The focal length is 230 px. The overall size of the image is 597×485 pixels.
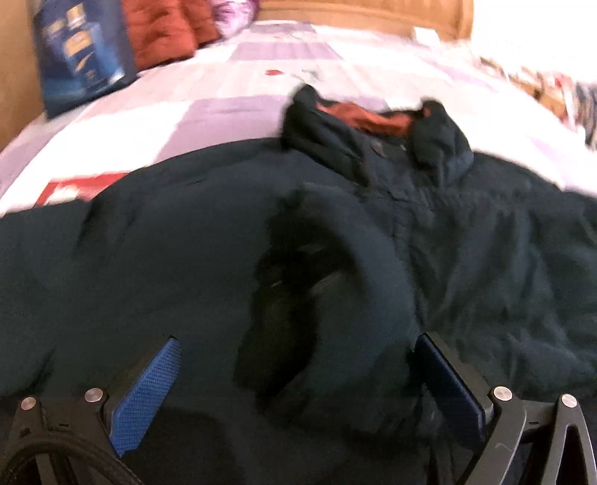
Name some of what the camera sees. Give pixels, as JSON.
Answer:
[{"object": "blue box", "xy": [82, 52]}, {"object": "large dark navy jacket", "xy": [466, 231]}, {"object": "sleeve cuff", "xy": [298, 291]}]

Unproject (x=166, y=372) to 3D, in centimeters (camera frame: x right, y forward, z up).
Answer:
(-5.2, 7.8, -4.9)

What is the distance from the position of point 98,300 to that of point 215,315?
0.07 meters

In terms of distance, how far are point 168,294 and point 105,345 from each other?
0.05 m

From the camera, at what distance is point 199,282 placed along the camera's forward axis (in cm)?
11.0

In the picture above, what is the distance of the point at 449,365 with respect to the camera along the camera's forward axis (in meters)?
0.07

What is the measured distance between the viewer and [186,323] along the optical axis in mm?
101

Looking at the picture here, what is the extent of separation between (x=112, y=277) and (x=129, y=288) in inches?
0.62

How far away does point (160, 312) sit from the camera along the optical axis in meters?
0.10

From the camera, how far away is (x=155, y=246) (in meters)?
0.11

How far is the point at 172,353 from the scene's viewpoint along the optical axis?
86 millimetres

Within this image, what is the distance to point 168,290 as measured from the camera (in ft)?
0.35

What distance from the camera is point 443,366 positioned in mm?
68

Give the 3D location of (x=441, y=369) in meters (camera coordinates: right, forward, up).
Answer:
(0.055, 0.069, -0.043)
